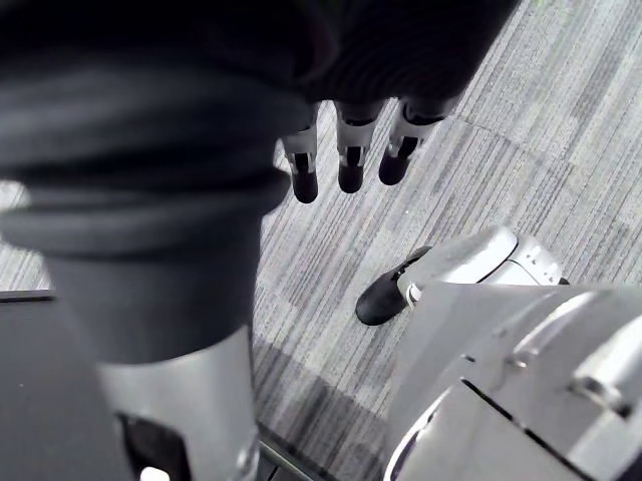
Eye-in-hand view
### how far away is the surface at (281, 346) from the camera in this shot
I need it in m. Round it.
~0.60 m

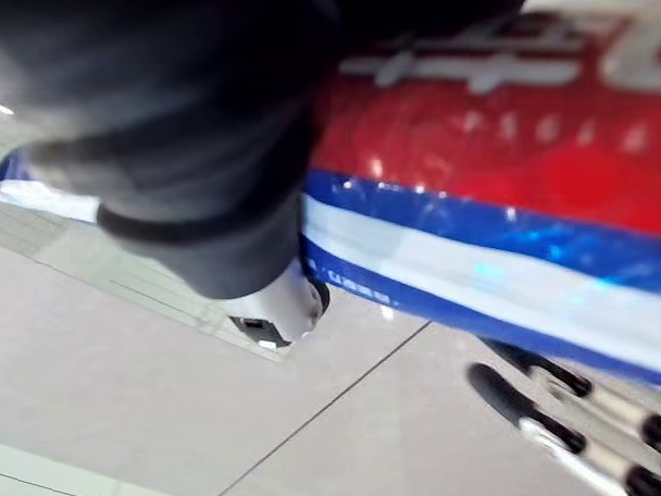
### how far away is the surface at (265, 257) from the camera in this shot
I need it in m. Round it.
~0.08 m

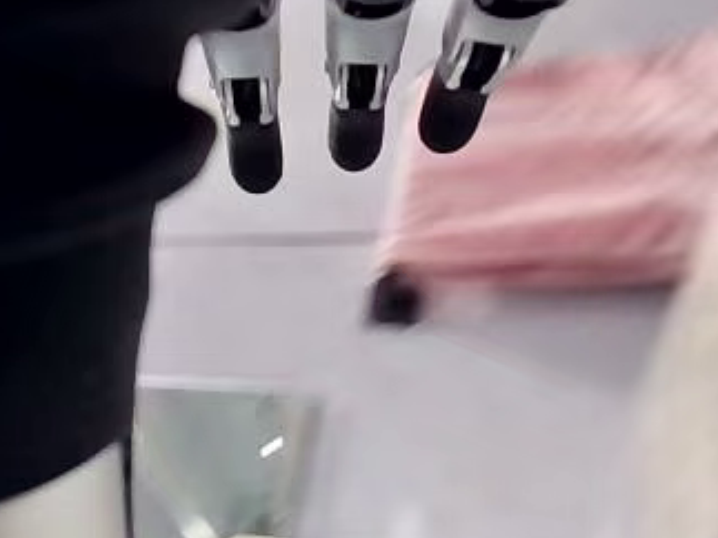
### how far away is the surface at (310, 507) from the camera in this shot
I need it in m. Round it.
~0.66 m

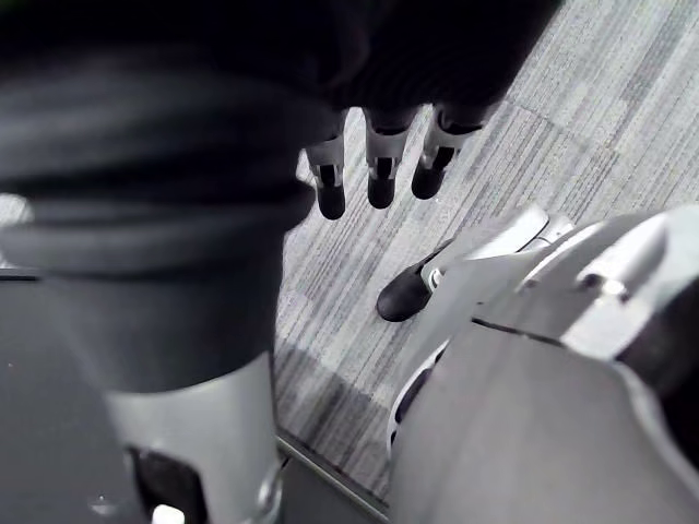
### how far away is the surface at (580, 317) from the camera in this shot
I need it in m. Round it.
~0.09 m

